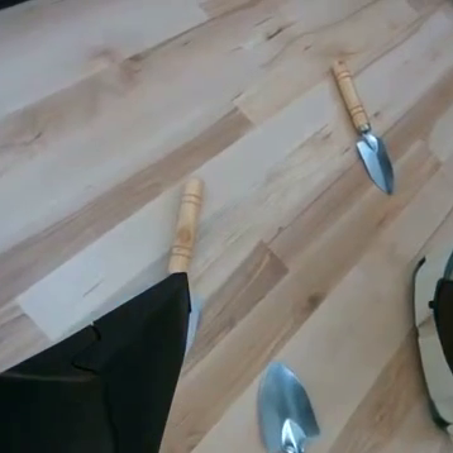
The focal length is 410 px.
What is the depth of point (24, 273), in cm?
31.1
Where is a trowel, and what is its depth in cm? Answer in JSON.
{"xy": [287, 420], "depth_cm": 34.2}
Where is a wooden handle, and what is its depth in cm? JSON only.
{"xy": [341, 71], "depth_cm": 49.7}
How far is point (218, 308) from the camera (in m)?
0.357
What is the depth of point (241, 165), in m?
0.415
